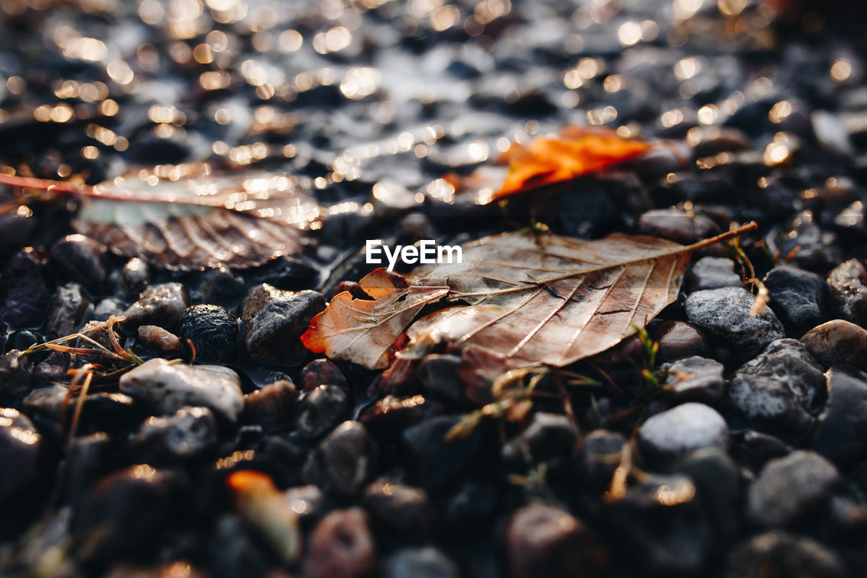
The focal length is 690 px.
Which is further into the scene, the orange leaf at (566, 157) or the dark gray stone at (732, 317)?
The orange leaf is further away.
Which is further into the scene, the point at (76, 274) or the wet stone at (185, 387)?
The point at (76, 274) is further away.
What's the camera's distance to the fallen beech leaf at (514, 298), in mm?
The fallen beech leaf at (514, 298) sits about 122 mm away.
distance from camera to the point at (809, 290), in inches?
Roughly 5.0 in from the viewpoint.
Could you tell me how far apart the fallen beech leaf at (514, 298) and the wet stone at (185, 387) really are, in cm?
Approximately 5.5 cm.
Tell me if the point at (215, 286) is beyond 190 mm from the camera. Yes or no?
No
